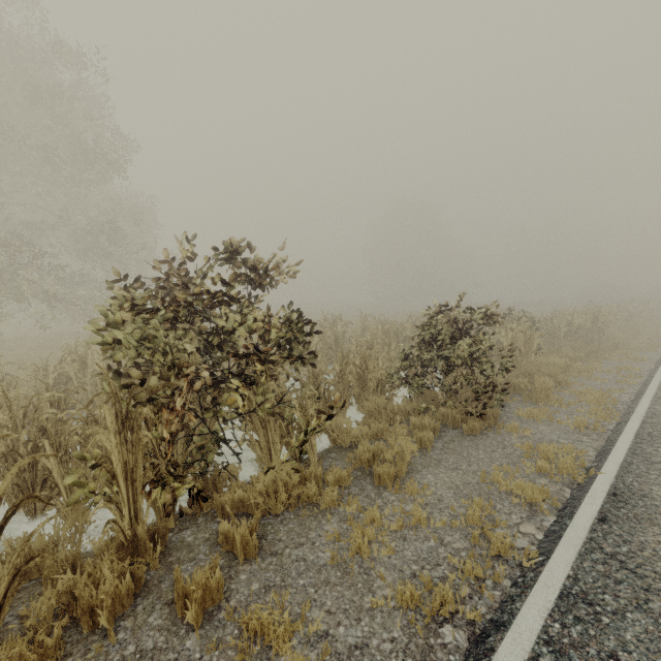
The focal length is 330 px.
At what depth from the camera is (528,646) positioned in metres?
2.38

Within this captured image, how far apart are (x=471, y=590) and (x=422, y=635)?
65 centimetres

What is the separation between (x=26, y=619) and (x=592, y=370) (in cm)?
1402

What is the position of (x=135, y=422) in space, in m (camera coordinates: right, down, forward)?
(-2.09, 0.99, 3.55)

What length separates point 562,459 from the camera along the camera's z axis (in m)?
4.88

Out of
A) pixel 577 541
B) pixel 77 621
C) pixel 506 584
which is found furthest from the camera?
pixel 577 541

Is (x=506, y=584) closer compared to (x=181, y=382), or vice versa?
(x=506, y=584)

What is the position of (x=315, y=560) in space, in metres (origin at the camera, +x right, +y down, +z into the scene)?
(-0.15, 2.35, 3.38)

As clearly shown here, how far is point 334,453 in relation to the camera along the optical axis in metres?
5.73

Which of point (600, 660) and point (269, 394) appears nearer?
point (600, 660)

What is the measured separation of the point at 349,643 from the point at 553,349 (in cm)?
1283

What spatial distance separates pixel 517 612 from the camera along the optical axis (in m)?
2.65

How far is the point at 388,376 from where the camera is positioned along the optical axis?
326 inches

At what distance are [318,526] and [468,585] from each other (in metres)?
1.64

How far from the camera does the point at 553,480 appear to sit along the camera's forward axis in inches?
185

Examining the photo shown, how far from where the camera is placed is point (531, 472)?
4953 millimetres

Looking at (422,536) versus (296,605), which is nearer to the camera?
(296,605)

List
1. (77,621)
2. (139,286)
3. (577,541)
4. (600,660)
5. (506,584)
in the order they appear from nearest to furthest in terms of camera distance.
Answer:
(600,660), (77,621), (506,584), (577,541), (139,286)

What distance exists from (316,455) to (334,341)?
7203 mm

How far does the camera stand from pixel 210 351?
4879 millimetres

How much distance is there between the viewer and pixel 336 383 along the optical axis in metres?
7.61

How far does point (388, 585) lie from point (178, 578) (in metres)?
1.88

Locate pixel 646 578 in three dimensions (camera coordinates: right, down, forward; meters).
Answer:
(2.75, 2.17, 2.88)
